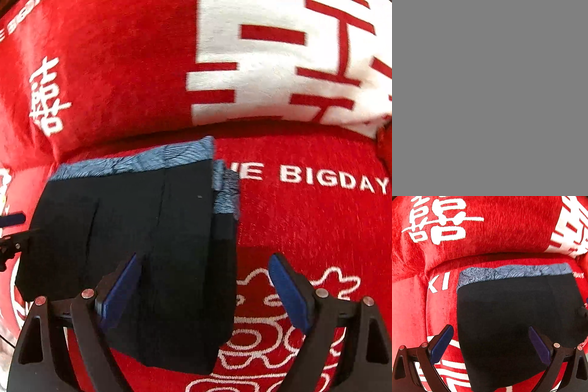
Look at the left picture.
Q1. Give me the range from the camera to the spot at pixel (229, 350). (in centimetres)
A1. 12.8 cm

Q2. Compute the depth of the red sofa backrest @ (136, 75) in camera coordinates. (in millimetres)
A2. 170 mm

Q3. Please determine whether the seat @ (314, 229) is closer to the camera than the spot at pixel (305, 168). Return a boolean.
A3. true

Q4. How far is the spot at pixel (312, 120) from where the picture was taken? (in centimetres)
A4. 19.6 cm

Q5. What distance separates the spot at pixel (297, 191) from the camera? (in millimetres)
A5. 181 mm

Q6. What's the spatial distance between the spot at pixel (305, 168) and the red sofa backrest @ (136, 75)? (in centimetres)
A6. 22.3 cm

